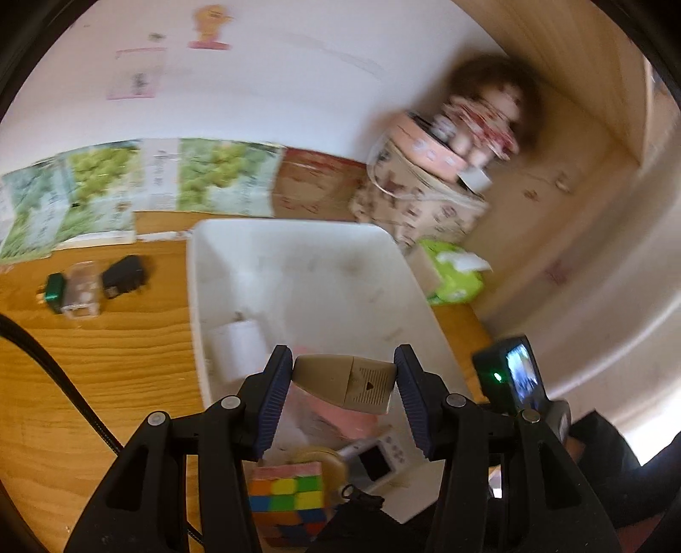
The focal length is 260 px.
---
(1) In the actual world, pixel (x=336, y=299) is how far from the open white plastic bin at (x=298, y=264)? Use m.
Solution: 0.070 m
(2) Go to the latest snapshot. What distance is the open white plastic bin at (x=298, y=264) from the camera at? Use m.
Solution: 0.348 m
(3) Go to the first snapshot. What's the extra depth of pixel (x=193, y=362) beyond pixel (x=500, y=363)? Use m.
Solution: 0.056 m
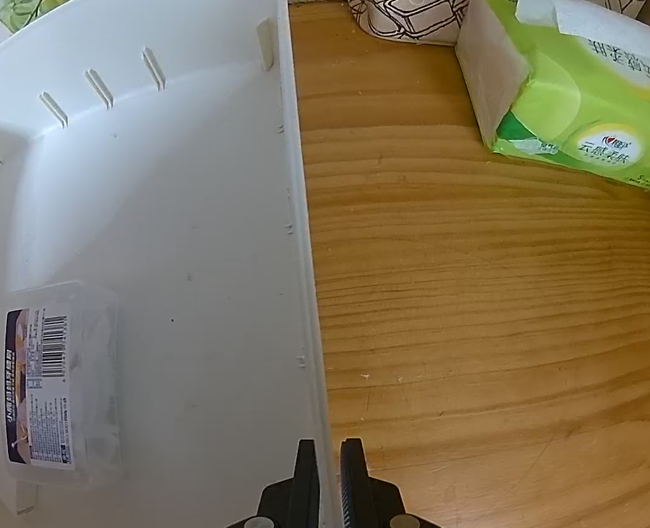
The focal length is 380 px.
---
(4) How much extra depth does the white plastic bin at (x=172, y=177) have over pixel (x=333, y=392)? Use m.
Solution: 0.035 m
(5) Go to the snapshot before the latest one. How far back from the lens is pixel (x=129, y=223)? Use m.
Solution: 0.279 m
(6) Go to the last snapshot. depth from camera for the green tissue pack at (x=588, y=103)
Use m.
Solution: 0.135 m
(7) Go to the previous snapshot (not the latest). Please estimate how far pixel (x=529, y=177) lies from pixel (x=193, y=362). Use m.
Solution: 0.567 m
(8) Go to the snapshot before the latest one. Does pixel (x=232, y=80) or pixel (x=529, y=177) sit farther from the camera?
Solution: pixel (x=529, y=177)
